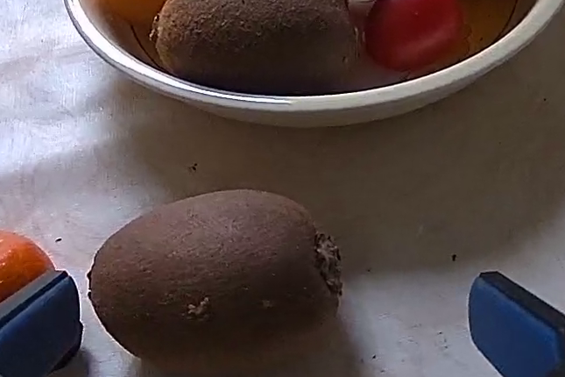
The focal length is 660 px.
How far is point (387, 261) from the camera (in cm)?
18.9
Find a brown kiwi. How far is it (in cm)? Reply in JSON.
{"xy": [222, 280], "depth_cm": 15.4}
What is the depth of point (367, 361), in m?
0.171
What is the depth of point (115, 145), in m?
0.230
